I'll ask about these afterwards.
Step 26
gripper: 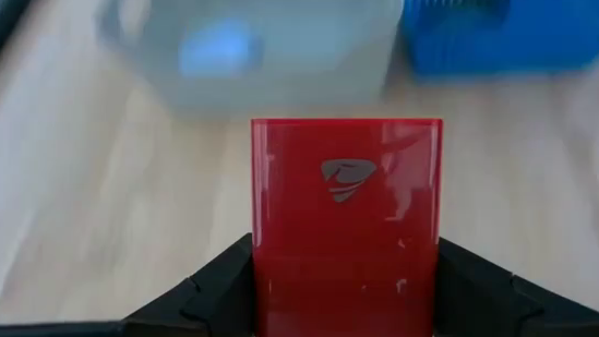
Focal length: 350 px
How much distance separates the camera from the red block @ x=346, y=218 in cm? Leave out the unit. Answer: 8.2
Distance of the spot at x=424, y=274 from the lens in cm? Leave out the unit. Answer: 8.2
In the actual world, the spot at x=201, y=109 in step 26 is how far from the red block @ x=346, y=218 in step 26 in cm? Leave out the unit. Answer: 21.9
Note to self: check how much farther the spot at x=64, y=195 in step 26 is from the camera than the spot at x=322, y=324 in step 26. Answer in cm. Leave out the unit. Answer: 17.8
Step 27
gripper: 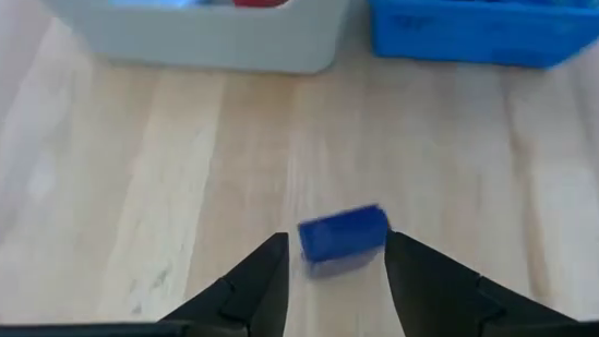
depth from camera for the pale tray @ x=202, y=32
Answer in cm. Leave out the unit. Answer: 20.5
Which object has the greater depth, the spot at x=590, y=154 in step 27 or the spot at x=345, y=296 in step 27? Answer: spot at x=590, y=154 in step 27
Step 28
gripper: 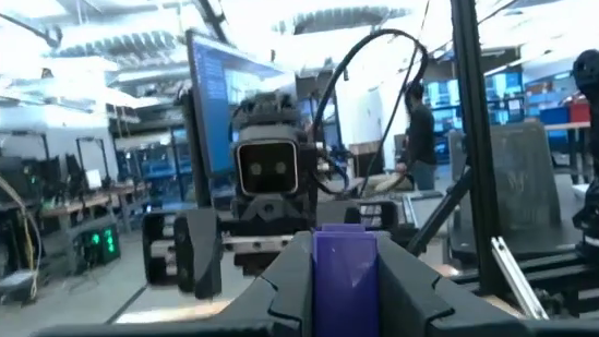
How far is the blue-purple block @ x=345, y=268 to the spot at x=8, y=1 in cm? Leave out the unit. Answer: 525.4
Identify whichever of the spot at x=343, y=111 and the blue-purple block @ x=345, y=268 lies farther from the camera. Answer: spot at x=343, y=111
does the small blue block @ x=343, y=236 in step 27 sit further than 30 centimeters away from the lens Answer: No
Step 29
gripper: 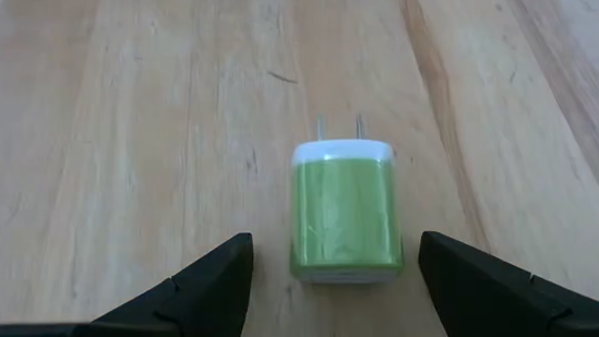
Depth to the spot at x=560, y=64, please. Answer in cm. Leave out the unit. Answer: 13.9
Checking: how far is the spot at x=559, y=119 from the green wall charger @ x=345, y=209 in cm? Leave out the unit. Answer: 9.9
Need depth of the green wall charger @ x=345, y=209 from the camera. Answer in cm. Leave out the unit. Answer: 8.5
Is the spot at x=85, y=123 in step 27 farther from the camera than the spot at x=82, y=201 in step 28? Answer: No
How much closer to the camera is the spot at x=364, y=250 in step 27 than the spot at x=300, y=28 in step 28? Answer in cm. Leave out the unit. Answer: 434.8
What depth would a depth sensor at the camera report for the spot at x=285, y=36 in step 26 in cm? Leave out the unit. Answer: 30.9
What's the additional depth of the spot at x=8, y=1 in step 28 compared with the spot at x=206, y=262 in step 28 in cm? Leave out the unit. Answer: 367.0
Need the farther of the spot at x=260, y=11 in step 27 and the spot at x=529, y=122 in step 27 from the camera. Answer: spot at x=529, y=122 in step 27
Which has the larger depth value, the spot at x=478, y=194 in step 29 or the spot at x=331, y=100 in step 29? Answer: spot at x=331, y=100 in step 29
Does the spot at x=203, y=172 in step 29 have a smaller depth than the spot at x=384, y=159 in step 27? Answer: Yes
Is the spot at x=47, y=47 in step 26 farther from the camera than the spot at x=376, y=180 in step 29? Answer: Yes
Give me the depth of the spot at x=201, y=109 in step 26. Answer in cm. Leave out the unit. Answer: 27.5
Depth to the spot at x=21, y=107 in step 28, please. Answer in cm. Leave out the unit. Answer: 461.1
